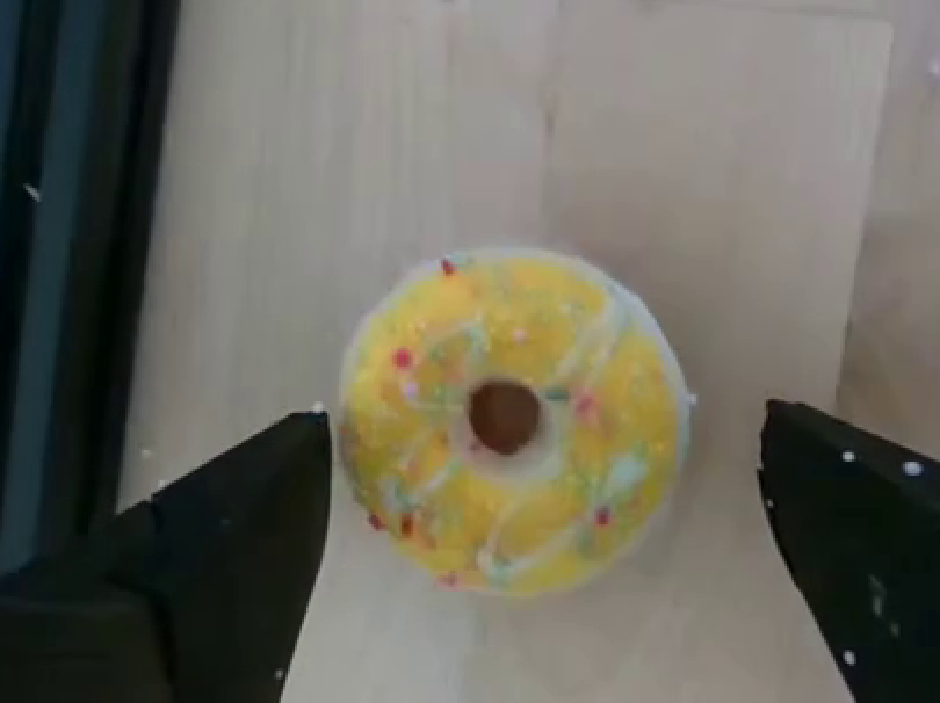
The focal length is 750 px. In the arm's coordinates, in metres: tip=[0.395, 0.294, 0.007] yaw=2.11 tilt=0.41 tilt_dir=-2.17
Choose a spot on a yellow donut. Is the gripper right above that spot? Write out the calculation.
Yellow donut: pixel (514, 481)
Where the gripper would land: (539, 424)
Gap right in the picture ≈ -0.003 m
Gap up in the picture ≈ -0.007 m
Picture right, in the arm's axes = (cos(yaw), sin(yaw)) = (cos(2.11), sin(2.11)) = (-0.513, 0.858)
Picture up, in the arm's axes = (-sin(yaw), cos(yaw)) = (-0.858, -0.513)
Move = gap right × picture right + gap up × picture up = -0.003 × (-0.513, 0.858) + (-0.007) × (-0.858, -0.513) = (0.008, 0.001) m
Target = tip + move = (0.395, 0.294) + (0.008, 0.001) = (0.403, 0.295) m
Distance to move = √(0.008² + 0.001²) = 0.008 m
Lined up (within 0.02 m)? 0.008 < 0.02, so yes
